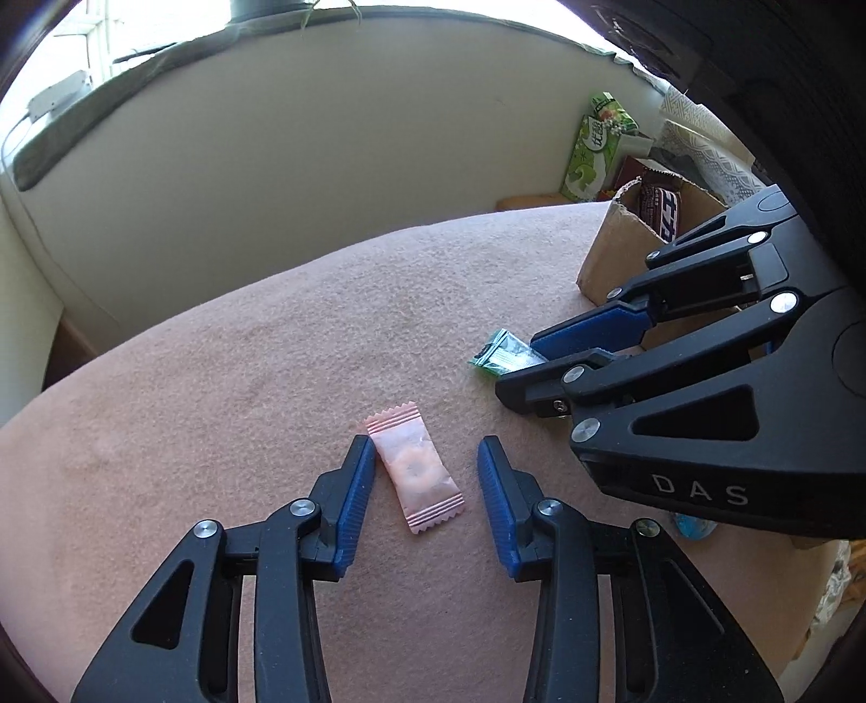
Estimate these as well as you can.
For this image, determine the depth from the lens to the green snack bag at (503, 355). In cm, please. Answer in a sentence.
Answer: It's roughly 14 cm from the lens.
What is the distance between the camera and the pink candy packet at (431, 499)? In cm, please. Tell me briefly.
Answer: Somewhere near 11 cm.
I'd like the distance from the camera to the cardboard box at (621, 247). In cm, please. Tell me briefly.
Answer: Approximately 13 cm.
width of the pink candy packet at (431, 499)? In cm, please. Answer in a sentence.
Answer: I'd put it at 2 cm.
